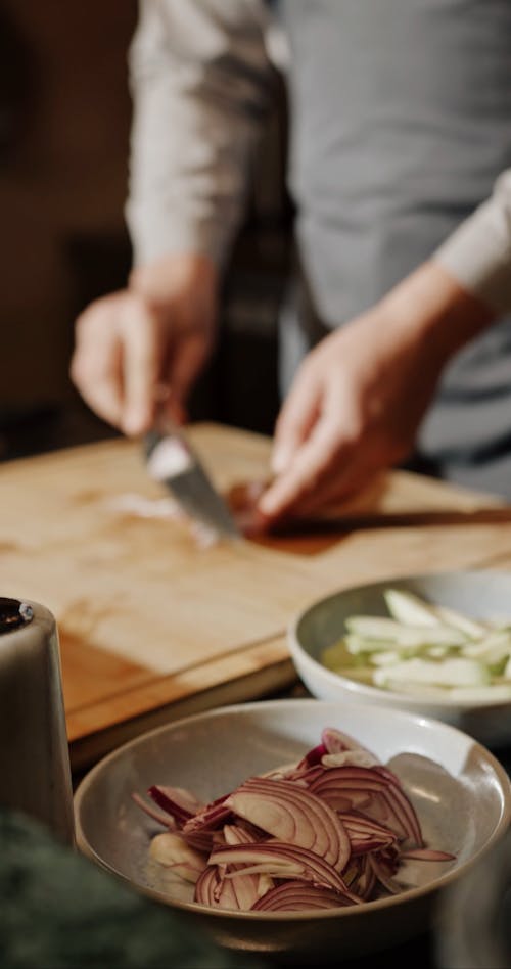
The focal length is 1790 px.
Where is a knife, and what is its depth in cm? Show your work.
Pixel: (186, 477)
Edges: (152, 427), (229, 538)
Apparent size = √((229 - 152)² + (538 - 427)²) = 135 px
True size ≈ 9.0 cm
Distance from the camera = focal length × true size / apparent size = 1790 × 9.0 / 135 = 119.3 cm
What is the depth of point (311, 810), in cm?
75.6
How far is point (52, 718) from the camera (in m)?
0.713
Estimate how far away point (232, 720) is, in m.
0.845
